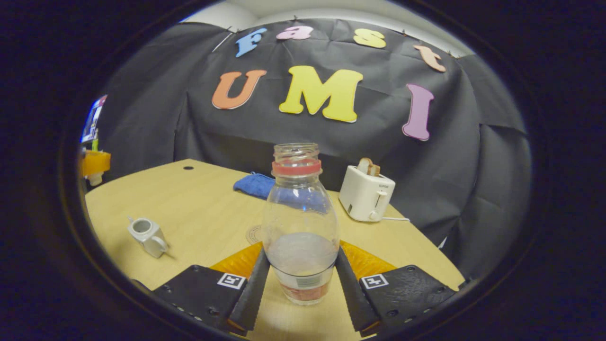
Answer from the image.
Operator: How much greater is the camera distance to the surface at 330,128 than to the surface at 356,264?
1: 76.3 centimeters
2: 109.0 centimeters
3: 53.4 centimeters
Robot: 3
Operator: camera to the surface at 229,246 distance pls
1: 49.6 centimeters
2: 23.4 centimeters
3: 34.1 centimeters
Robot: 2
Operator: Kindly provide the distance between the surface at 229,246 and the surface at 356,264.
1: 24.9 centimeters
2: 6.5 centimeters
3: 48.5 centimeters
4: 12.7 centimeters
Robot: 1
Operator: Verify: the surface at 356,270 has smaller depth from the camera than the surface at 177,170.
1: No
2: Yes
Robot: 2
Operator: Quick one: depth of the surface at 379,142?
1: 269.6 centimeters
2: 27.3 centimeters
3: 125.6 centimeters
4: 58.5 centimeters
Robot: 4
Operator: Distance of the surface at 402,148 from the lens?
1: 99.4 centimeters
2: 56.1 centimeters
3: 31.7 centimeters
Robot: 2
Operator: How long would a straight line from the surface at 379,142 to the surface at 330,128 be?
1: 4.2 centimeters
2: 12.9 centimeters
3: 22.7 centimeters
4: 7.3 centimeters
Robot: 3
